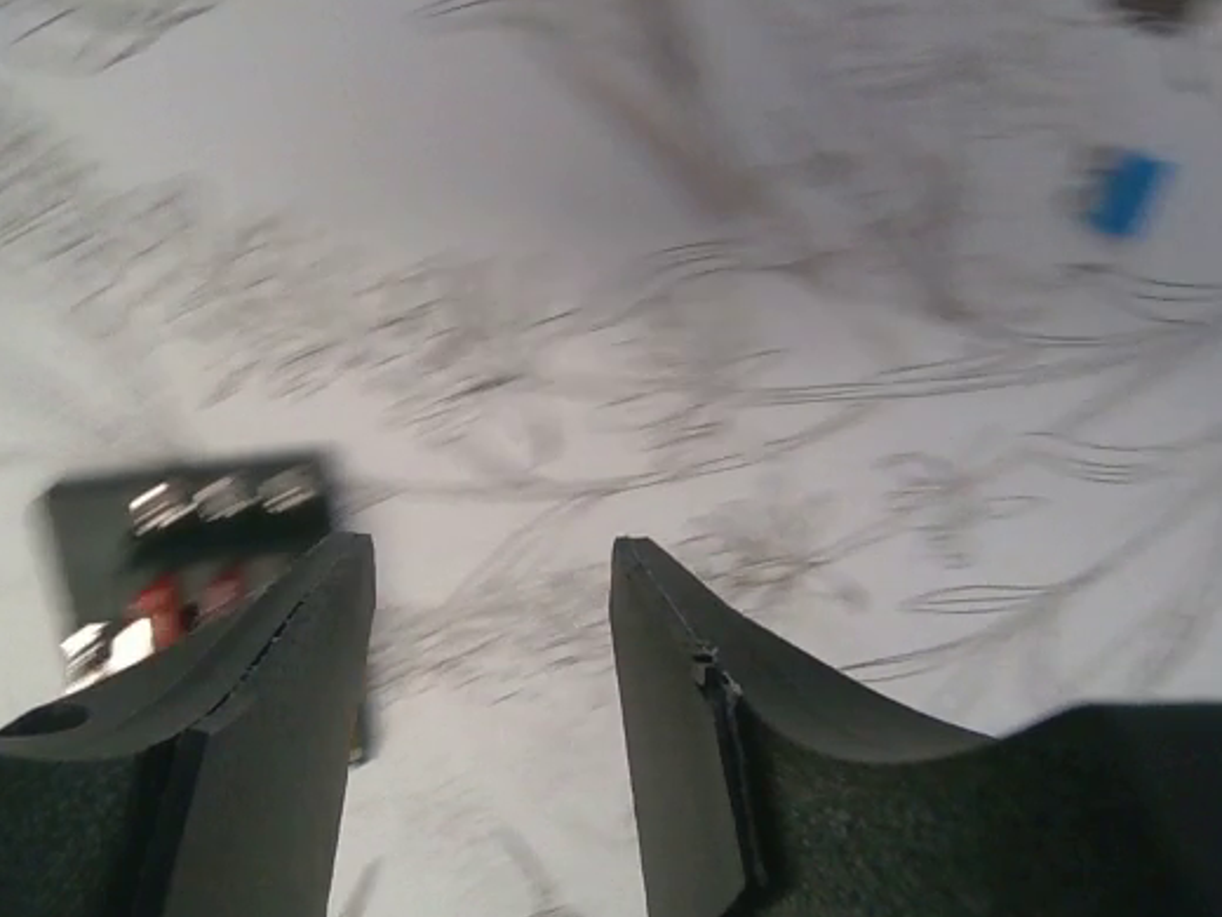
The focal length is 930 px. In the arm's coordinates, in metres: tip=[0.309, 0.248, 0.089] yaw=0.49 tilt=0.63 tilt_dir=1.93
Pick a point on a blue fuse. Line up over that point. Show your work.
Blue fuse: at (1126, 179)
Going straight down, the gripper lands at: (453, 437)
Error right in the image: about 0.165 m
Error up in the image: about 0.061 m
Image right, in the arm's axes = (cos(yaw), sin(yaw)) = (cos(0.49), sin(0.49)) = (0.882, 0.471)
Image up, in the arm's axes = (-sin(yaw), cos(yaw)) = (-0.471, 0.882)
Move = error right * image right + error up * image up = 0.165 * (0.882, 0.471) + 0.061 * (-0.471, 0.882) = (0.117, 0.132) m
Goal = tip + move = (0.309, 0.248) + (0.117, 0.132) = (0.426, 0.380) m
Distance to move = sqrt(0.117^2 + 0.132^2) = 0.176 m
Lined up to begin with (within 0.02 m)? 0.176 >= 0.02, so no
